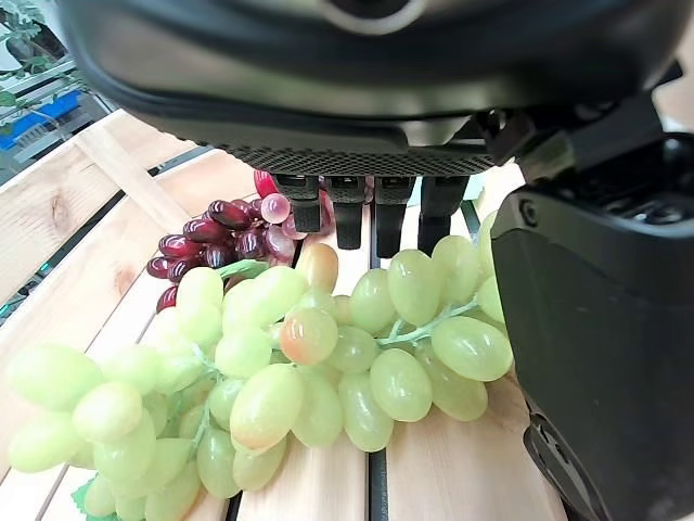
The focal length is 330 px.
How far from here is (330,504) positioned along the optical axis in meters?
0.127

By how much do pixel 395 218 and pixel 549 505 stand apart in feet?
0.364

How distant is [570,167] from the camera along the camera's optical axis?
0.051m

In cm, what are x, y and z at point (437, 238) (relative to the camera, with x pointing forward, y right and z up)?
(14.7, 3.3, 1.5)

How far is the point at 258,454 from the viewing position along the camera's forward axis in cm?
12.9

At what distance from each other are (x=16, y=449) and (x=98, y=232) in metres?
0.274

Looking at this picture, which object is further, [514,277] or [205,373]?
[205,373]

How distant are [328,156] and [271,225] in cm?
19.1

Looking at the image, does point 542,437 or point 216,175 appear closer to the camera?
point 542,437

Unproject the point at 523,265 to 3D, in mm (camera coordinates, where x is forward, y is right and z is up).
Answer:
(63, 30, 1)

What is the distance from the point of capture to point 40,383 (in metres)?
0.104

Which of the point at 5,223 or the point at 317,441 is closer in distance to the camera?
the point at 317,441

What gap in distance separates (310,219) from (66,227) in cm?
29.1

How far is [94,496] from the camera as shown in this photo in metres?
0.139

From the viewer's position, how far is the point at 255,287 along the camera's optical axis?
0.149 m

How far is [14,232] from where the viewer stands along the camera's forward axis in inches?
10.26

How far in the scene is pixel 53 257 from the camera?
10.98 inches
